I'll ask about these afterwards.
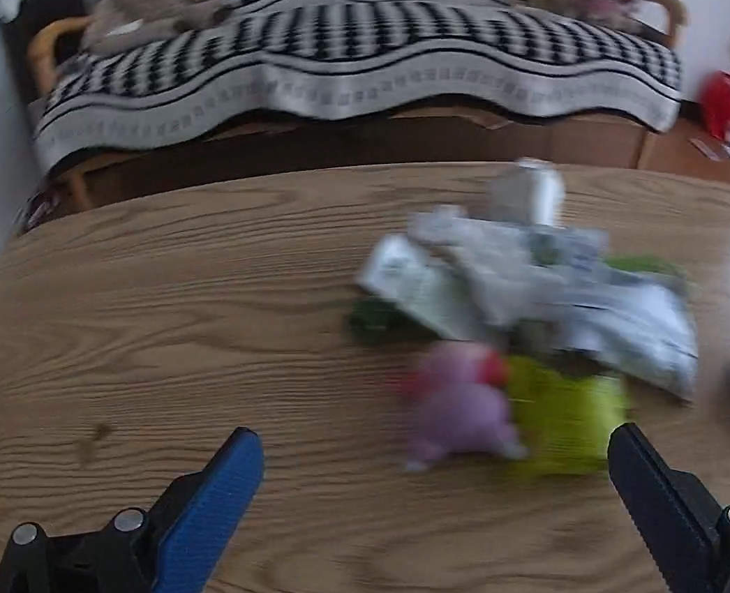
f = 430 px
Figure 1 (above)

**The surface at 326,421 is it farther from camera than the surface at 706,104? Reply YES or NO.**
NO

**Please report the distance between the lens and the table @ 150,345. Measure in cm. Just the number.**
29.9

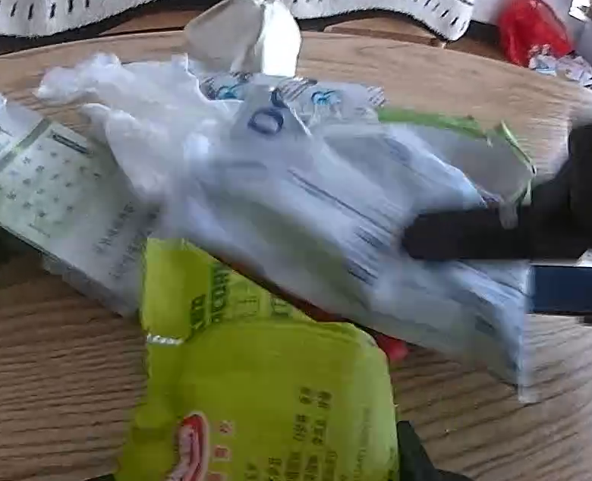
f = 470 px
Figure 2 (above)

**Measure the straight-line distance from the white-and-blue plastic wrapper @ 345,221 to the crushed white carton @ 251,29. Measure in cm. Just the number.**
14.1

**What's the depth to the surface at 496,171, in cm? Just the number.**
18.5

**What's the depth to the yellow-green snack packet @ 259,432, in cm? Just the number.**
8.4

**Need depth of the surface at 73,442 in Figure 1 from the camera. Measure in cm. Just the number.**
24.6

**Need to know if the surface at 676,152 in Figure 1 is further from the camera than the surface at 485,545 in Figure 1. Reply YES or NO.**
YES

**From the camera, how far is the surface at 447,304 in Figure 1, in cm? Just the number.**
27.2

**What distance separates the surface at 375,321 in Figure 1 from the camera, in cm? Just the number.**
27.4

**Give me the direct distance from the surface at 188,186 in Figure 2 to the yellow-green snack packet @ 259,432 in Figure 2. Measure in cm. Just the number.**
8.0

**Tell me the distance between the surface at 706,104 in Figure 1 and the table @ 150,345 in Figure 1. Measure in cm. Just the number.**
246.6

